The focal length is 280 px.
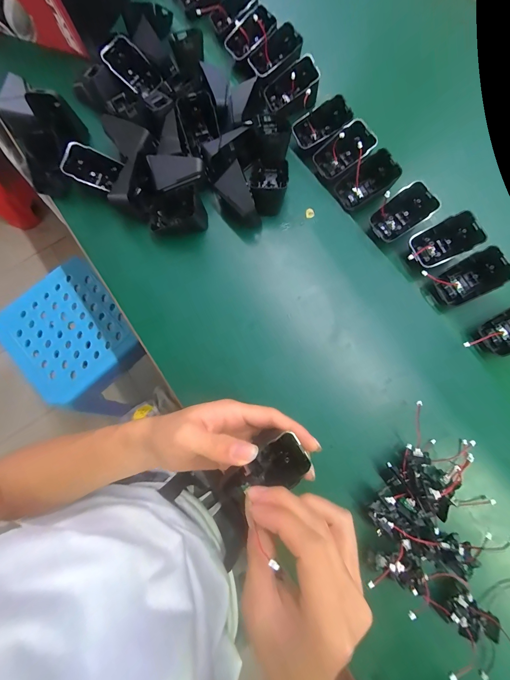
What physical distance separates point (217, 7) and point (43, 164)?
33.6 cm

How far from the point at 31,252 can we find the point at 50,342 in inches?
31.45

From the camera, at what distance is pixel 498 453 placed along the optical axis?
30.2 cm

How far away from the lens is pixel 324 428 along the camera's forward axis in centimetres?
30.3

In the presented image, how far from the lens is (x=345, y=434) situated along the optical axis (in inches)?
11.69

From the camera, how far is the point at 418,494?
0.27 m

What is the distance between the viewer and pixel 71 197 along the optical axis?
363mm

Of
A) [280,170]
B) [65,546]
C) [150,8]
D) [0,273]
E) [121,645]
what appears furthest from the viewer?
[0,273]

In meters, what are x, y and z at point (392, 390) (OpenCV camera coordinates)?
(0.152, 0.056, 0.306)

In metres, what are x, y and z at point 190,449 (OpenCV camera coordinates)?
(-0.050, 0.085, 0.217)

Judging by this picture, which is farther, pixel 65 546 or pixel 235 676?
pixel 235 676

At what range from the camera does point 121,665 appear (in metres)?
0.21

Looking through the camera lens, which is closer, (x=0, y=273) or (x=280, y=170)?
(x=280, y=170)

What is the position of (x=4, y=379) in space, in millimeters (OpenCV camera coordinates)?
(-951, 151, 1056)

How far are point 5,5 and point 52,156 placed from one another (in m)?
0.23

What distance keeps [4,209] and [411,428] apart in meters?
1.56

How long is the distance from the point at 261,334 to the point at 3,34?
606mm

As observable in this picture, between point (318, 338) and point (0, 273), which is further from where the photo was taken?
point (0, 273)

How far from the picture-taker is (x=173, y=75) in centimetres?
37.8

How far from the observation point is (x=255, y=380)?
33.6cm

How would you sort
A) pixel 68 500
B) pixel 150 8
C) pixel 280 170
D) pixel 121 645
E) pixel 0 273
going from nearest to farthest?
pixel 121 645 → pixel 68 500 → pixel 280 170 → pixel 150 8 → pixel 0 273

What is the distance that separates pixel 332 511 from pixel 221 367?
7.86 inches

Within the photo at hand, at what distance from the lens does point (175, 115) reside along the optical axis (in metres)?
0.33
